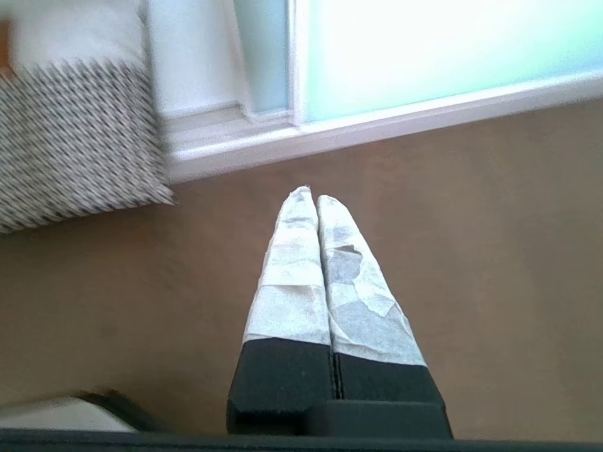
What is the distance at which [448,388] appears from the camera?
747 millimetres

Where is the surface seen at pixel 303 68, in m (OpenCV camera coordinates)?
(0.003, -0.222, 0.575)

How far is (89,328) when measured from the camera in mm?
698

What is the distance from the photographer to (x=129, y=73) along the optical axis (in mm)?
643

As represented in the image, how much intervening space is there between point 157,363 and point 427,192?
0.608 meters

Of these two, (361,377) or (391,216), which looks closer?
(361,377)

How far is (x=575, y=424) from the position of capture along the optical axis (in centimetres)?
75.3

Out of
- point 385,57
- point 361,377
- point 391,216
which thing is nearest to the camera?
point 361,377

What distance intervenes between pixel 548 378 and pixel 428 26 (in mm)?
657

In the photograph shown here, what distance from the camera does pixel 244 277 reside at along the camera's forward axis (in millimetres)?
750

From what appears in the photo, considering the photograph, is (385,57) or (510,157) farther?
(510,157)

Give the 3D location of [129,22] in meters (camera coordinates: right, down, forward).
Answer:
(-0.295, -0.348, 0.677)

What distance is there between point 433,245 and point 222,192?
425mm

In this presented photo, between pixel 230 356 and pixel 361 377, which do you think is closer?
pixel 361 377

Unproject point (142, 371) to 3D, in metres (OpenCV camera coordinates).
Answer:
(-0.276, 0.253, 0.689)

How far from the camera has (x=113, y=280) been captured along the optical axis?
2.368ft

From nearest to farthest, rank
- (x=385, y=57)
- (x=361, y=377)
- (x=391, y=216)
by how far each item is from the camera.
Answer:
(x=361, y=377) → (x=385, y=57) → (x=391, y=216)

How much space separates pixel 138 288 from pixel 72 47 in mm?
416

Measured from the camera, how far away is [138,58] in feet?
2.229

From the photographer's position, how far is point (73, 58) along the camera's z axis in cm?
61.9

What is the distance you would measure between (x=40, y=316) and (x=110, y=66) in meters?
0.452

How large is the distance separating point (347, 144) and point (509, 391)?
551 mm

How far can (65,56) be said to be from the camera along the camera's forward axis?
2.029 feet
